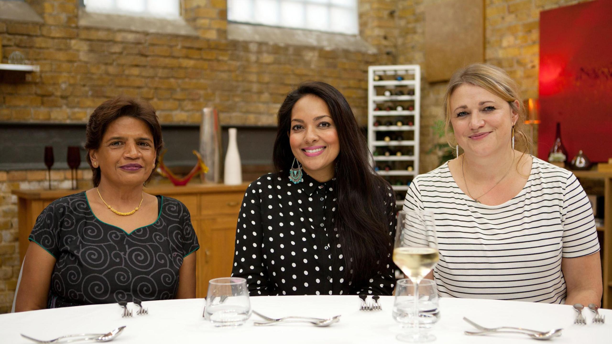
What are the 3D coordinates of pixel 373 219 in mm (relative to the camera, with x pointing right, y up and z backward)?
(253, -176, -2029)

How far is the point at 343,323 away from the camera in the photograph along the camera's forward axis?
1.26 metres

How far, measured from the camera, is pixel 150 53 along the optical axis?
5207 mm

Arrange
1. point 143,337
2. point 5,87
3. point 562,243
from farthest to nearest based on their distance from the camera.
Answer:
point 5,87 > point 562,243 > point 143,337

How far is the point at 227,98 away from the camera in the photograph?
5625 millimetres

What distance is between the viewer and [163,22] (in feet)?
17.8

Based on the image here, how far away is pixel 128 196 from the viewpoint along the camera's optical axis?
2.09 m

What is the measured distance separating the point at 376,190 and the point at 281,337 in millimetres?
1054

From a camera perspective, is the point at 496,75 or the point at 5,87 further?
the point at 5,87

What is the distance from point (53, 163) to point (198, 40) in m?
1.86

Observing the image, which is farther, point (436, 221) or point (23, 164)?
point (23, 164)

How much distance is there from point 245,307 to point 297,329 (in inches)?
5.0

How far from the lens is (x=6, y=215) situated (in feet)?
14.9

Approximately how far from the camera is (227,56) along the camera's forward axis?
222 inches

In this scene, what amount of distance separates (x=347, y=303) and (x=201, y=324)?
394 mm

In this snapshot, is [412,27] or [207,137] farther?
[412,27]

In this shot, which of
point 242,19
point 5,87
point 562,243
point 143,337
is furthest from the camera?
point 242,19

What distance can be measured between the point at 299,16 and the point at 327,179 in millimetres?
4583

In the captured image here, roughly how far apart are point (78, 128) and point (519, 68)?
4.21 metres

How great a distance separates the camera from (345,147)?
2125mm

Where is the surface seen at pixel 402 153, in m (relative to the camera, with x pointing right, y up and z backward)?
(1.12, 0.22, -6.30)

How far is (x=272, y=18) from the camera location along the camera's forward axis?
245 inches

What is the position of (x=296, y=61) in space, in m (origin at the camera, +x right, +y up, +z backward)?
(-0.10, 1.22, -6.03)
